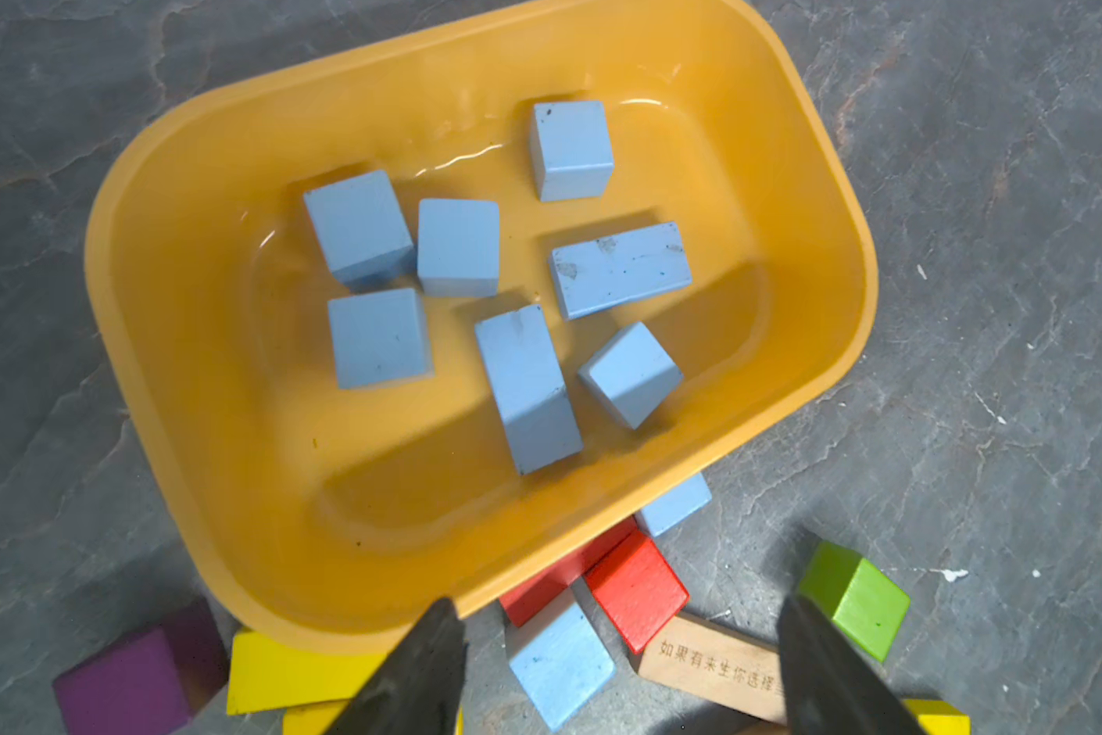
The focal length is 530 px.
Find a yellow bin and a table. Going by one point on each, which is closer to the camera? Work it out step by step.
Yellow bin: pixel (144, 326), depth ~ 14.9 cm
Table: pixel (1010, 243), depth ~ 31.9 cm
Depths: 14.9 < 31.9
Closer to the camera: yellow bin
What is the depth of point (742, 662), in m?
0.223
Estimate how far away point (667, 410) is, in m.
0.234
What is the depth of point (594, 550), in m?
0.214
